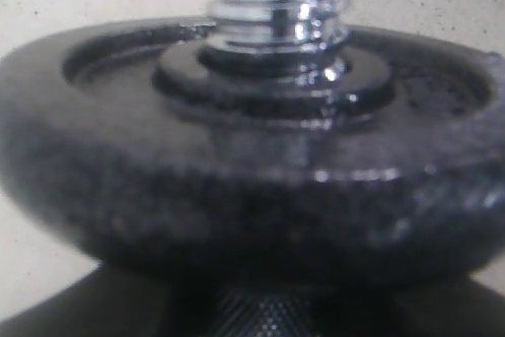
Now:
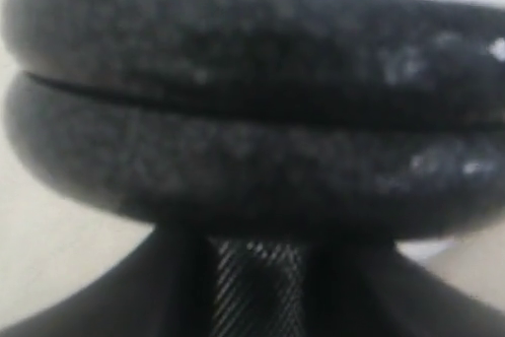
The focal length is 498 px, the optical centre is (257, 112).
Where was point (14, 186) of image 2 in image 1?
out of view
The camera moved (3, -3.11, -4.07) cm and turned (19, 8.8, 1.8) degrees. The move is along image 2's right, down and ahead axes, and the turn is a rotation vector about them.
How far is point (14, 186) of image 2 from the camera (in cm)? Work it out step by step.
In image 1: out of view, so can't triangulate
Estimated depth ≈ 24.8 cm
